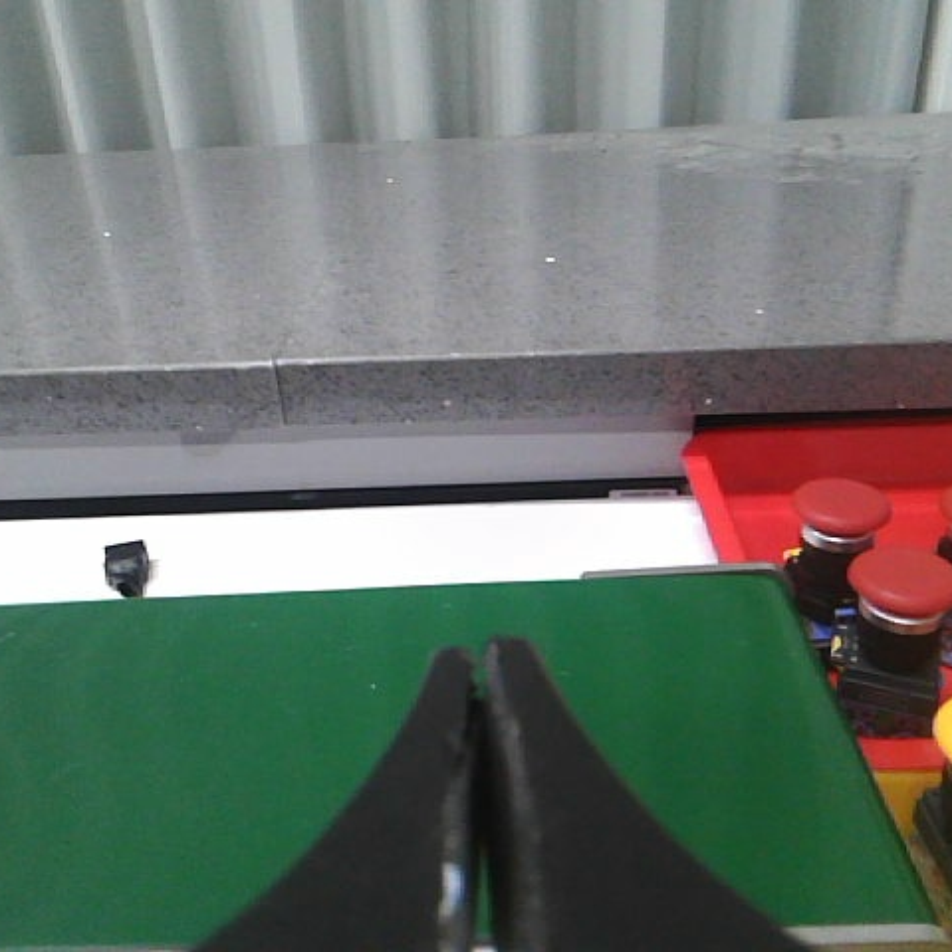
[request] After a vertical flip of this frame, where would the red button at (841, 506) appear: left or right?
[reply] right
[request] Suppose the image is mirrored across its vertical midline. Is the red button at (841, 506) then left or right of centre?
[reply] left
